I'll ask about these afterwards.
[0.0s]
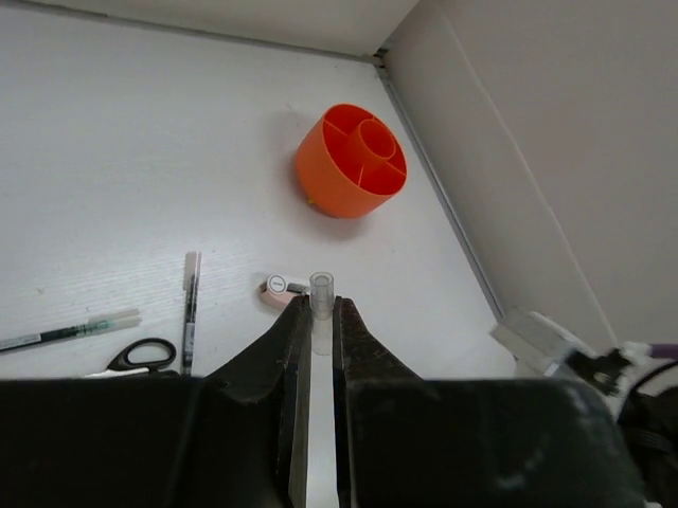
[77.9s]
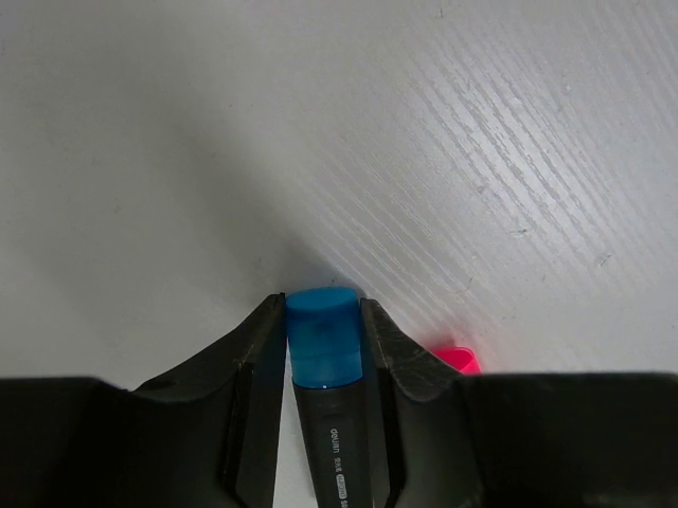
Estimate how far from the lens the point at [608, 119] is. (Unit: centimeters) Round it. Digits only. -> 13
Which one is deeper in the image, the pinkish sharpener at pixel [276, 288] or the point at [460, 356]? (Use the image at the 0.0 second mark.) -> point at [460, 356]
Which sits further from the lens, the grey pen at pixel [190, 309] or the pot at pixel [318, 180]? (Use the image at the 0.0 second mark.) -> pot
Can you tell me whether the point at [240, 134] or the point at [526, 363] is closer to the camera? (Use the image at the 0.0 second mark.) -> point at [526, 363]
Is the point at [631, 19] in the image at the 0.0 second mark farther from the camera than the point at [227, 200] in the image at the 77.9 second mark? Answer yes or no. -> Yes.
